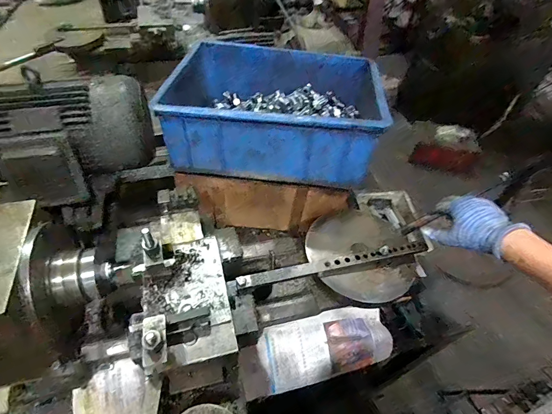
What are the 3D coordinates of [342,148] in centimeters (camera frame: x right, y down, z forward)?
(11.3, -10.0, 55.6)

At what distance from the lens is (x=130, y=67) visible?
113.5 centimetres

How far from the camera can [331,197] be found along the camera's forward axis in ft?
2.164

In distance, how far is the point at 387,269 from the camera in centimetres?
55.6

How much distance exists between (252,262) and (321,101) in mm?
370

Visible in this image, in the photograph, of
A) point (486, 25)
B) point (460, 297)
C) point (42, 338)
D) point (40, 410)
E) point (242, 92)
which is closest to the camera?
point (42, 338)

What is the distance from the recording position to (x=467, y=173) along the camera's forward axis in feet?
6.799

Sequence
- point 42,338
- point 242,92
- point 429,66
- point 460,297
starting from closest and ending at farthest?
point 42,338, point 242,92, point 460,297, point 429,66

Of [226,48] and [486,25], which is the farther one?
[486,25]

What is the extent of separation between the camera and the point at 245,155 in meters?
0.590

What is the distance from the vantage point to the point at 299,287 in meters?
0.559

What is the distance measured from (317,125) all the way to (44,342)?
18.79 inches

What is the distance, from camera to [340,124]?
1.697ft

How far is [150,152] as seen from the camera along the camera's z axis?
678 mm

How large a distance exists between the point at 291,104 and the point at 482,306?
53.58 inches

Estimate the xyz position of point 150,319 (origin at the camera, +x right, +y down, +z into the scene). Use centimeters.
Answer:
(-14.9, 13.3, 37.2)

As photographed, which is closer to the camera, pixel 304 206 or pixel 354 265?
pixel 354 265

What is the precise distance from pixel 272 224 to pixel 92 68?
918 millimetres

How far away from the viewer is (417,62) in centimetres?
232.5

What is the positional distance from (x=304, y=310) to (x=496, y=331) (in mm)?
1336

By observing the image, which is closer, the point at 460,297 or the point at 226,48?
the point at 226,48

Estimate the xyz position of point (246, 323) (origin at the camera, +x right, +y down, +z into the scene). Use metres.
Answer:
(-0.045, 0.173, 0.477)

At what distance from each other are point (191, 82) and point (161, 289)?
52.5 centimetres
